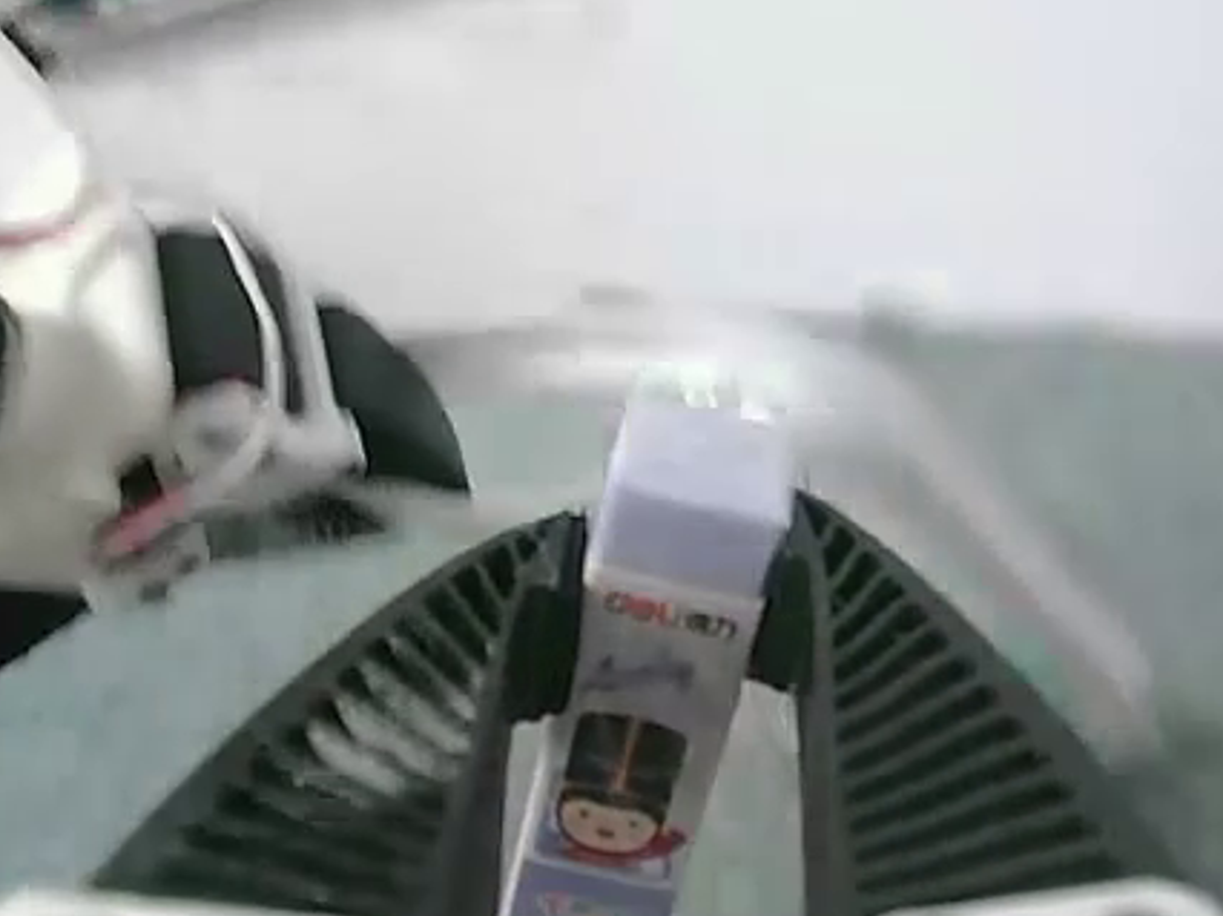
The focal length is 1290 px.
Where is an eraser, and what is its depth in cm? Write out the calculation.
Position in the image: (653, 690)
Edges: (574, 671), (734, 717)
Size in the image = sqrt((734 - 574)^2 + (717 - 671)^2) = 166 px
Actual size ≈ 1.6 cm
Distance = focal length * actual size / size in the image = 1290 * 1.6 / 166 = 12.4 cm
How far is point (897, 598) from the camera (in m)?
0.112
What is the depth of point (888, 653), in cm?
10.4
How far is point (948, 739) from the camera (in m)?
0.095
